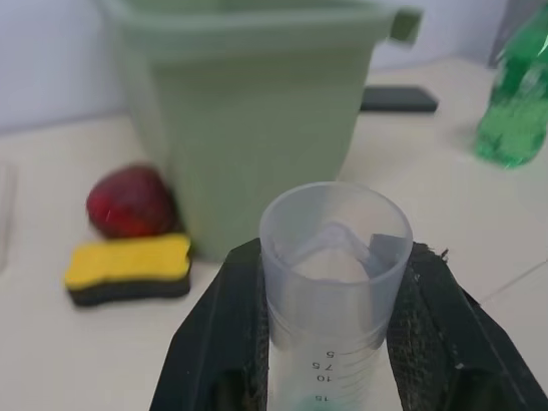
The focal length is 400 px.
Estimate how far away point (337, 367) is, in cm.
8.6
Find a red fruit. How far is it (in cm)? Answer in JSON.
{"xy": [130, 198], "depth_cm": 24.6}
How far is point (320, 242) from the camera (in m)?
0.09
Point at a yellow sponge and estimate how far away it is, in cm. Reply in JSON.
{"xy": [128, 267], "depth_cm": 23.1}
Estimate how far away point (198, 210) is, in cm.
23.6
